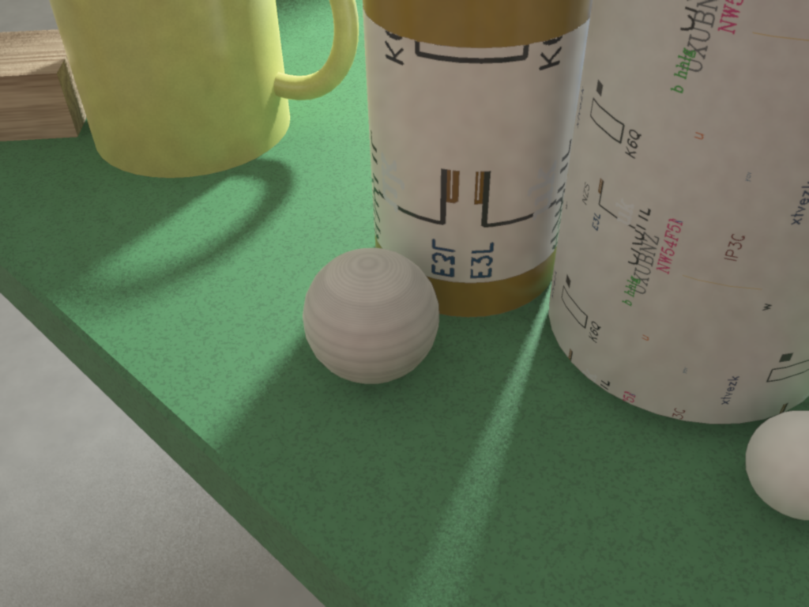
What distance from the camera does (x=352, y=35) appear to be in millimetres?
307

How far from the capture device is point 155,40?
28.4 cm

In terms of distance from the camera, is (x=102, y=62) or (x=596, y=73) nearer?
(x=596, y=73)

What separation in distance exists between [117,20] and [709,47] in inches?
8.37

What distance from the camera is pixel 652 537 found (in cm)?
19.5

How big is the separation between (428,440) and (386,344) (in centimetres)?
3.1

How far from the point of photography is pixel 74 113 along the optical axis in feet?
1.139

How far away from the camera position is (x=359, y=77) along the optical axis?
38.9 centimetres

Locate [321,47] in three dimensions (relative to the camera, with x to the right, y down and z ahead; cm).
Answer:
(-4.4, -13.8, 41.7)

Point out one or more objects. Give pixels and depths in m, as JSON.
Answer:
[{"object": "ball", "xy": [370, 315], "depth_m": 0.208}]

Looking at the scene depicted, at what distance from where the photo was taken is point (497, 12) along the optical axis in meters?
0.189

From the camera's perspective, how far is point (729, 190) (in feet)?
0.549

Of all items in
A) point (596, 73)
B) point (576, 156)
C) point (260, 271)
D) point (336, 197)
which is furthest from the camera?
point (336, 197)

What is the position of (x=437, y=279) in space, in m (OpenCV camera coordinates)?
(0.010, -0.008, 0.248)

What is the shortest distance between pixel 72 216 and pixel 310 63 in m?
0.156

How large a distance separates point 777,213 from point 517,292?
0.098 m

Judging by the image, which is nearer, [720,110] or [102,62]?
[720,110]

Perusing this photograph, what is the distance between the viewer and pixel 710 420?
0.213 m
